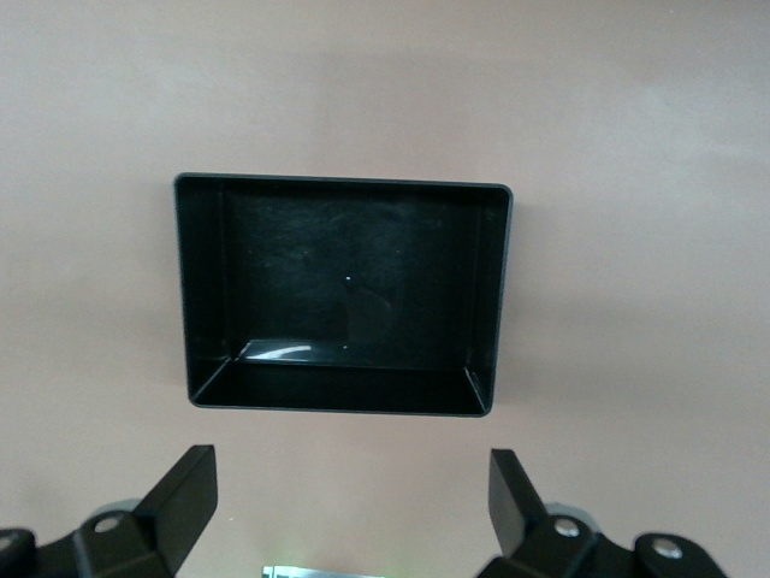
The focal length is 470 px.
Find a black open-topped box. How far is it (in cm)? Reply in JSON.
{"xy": [338, 294], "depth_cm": 55.5}
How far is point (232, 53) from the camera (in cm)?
49.6
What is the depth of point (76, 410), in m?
0.589
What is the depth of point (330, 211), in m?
0.532
